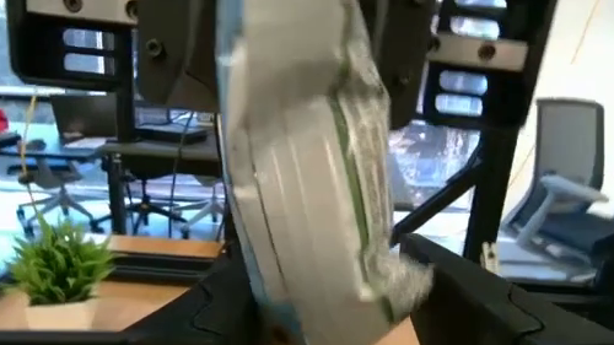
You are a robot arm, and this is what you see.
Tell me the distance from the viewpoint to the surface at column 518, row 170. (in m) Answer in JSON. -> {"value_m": 2.074}
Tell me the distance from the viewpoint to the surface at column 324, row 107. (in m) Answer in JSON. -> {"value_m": 0.067}
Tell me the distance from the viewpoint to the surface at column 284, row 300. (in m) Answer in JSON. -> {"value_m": 0.069}
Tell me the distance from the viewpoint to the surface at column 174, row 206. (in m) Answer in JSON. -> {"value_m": 2.966}
